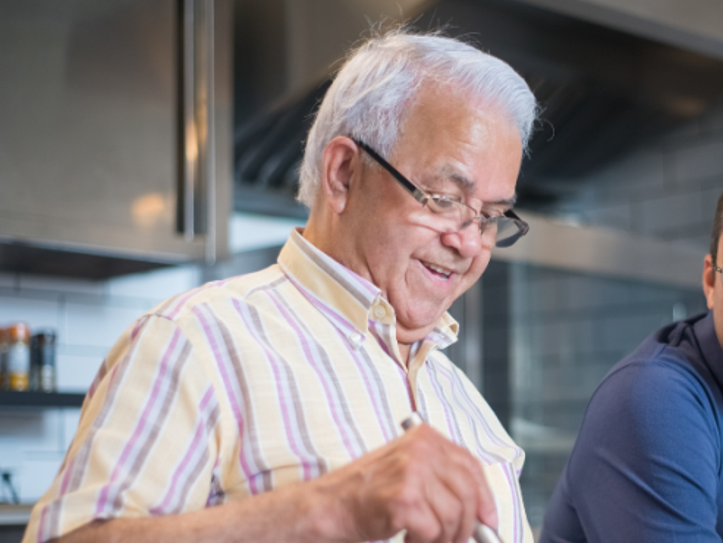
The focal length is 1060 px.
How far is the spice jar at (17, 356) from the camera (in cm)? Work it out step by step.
Endpoints: (17, 322), (17, 391)
True size ≈ 13.5 cm
Apparent size = 391 − 322 = 69 px
Depth = focal length × true size / apparent size = 1060 × 13.5 / 69 = 207.4 cm
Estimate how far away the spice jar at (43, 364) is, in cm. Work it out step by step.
Endpoints: (44, 329), (43, 391)
True size ≈ 12.8 cm
Apparent size = √((44 − 43)² + (391 − 329)²) = 62 px
Depth = focal length × true size / apparent size = 1060 × 12.8 / 62 = 218.8 cm
